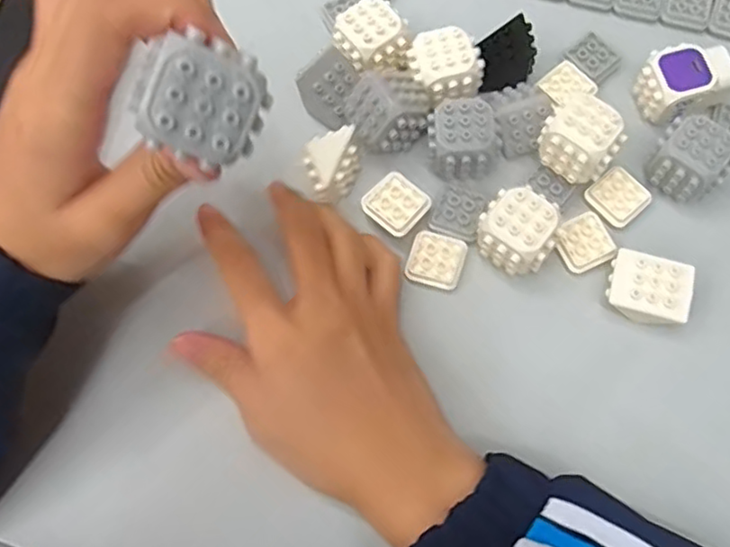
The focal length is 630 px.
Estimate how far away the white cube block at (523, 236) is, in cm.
31.4
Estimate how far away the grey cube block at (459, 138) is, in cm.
33.0
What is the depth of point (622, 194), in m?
0.331
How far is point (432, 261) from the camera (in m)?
0.321
